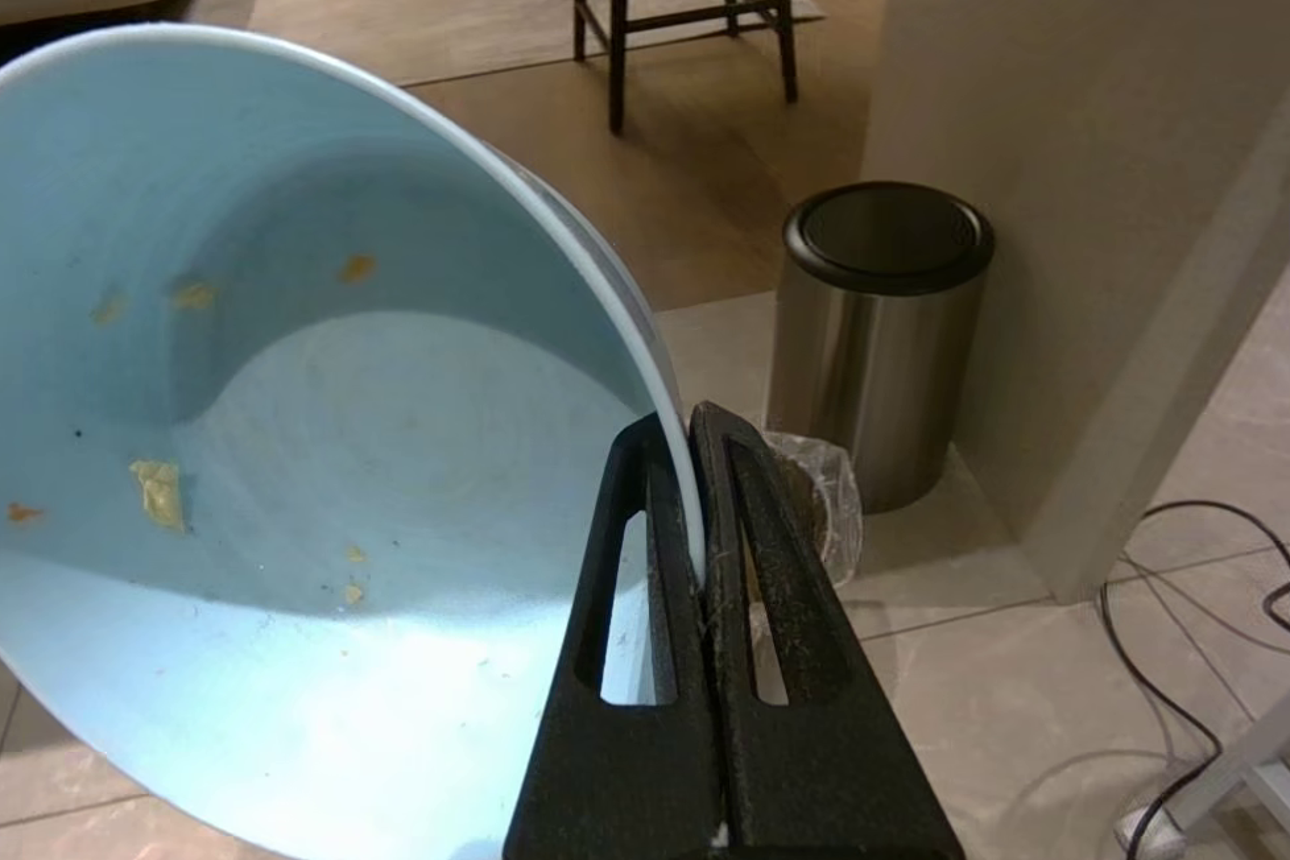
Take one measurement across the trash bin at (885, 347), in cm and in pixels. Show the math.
Physical size ≈ 19.7 cm
Edges: (776, 322), (964, 365)
Size in pixels = √((964 − 776)² + (365 − 322)²) = 193 px
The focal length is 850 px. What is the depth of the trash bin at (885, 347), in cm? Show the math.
Distance from the camera = focal length × physical size ÷ size in pixels = 850 × 19.7 ÷ 193 = 86.8 cm
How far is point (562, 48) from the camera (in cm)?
210.6
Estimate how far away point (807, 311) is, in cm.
85.4
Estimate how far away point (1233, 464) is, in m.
1.009
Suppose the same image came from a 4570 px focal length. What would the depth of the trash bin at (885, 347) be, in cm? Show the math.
Distance from the camera = focal length × physical size ÷ size in pixels = 4570 × 19.7 ÷ 193 = 466.5 cm
